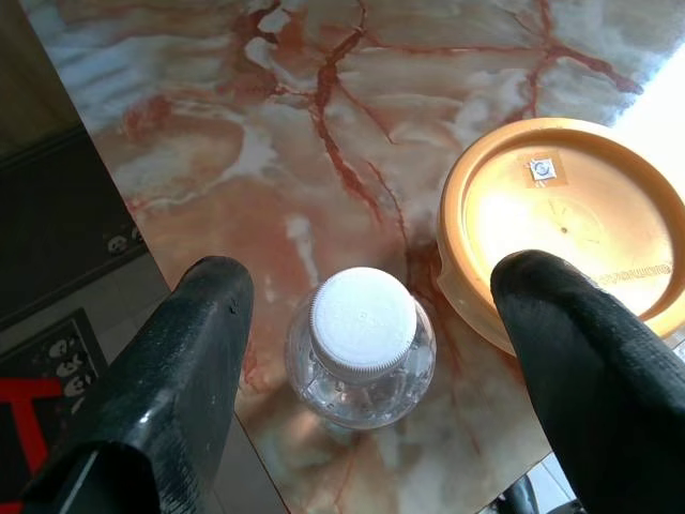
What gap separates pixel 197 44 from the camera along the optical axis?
1.144 ft

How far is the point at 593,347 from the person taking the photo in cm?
6.6

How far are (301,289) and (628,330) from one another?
20.8 centimetres

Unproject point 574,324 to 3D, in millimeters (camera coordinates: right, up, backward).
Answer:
(38, -12, -71)

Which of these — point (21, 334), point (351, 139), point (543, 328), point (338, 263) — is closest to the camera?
point (543, 328)

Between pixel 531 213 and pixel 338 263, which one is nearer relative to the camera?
pixel 531 213

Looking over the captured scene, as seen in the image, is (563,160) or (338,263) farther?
(338,263)

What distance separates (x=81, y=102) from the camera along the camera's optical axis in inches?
12.87

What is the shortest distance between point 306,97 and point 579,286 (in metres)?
0.283

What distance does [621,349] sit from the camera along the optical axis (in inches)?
2.47

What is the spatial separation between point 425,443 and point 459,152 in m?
0.189

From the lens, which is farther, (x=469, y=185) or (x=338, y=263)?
(x=338, y=263)

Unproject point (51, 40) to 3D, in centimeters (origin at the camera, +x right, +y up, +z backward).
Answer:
(-24.2, 17.7, -35.6)

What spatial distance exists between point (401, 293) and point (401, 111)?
0.754 feet

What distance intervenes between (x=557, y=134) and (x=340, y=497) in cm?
22.1

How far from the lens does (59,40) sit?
1.166ft

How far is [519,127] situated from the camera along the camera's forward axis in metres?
0.235

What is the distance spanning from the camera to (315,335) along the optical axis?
0.116 m

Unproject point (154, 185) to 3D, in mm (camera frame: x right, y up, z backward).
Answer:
(-130, 47, -295)

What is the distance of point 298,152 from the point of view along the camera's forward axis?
303 millimetres

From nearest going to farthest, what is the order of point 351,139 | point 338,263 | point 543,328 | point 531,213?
1. point 543,328
2. point 531,213
3. point 338,263
4. point 351,139

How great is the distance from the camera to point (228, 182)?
0.964ft

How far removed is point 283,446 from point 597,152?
23.0 cm
